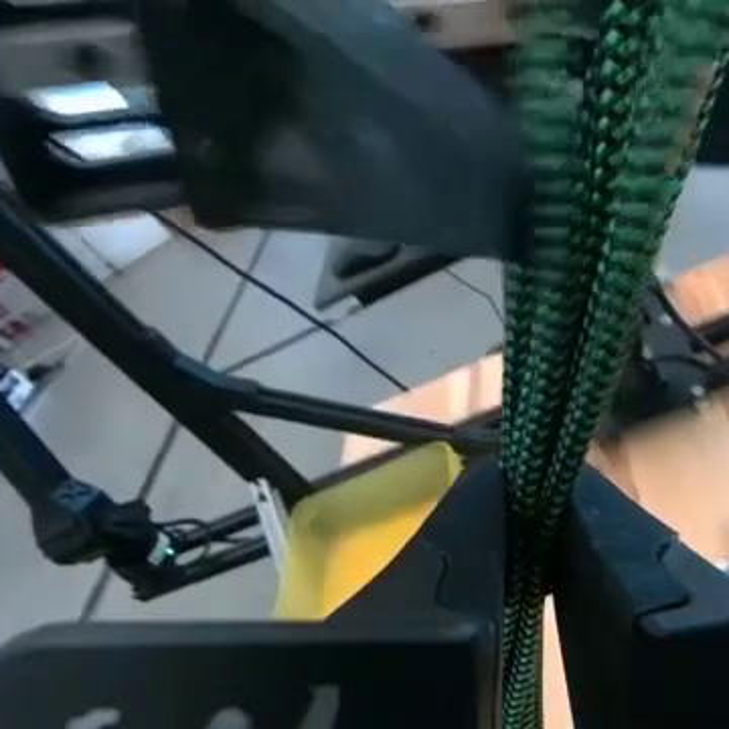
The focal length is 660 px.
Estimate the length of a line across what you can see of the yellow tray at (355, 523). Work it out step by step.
Real size ≈ 20.5 cm
Edge pixels: (278, 593), (441, 443)
Apparent size = √((441 − 278)² + (593 − 443)²) = 222 px
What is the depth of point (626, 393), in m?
0.610
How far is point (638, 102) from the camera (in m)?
0.071
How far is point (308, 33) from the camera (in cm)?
9.3
